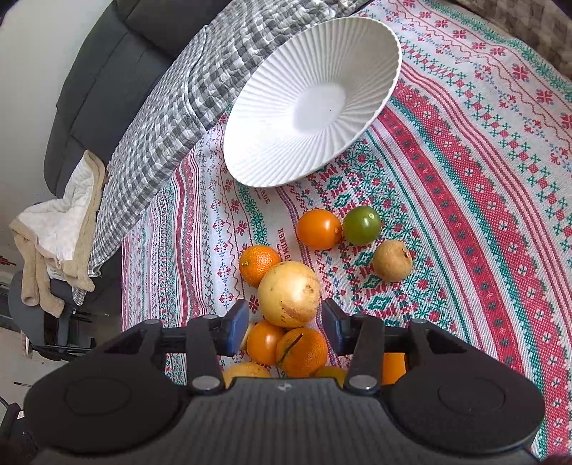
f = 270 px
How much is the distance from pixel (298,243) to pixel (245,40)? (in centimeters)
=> ~32 centimeters
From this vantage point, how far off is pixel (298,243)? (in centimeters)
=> Roughly 23 centimeters.
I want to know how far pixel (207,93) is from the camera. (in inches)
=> Maybe 14 inches.
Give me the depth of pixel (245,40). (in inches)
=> Looks like 12 inches.
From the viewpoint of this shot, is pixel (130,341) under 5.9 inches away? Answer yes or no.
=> yes
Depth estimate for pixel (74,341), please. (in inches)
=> Close to 71 inches.
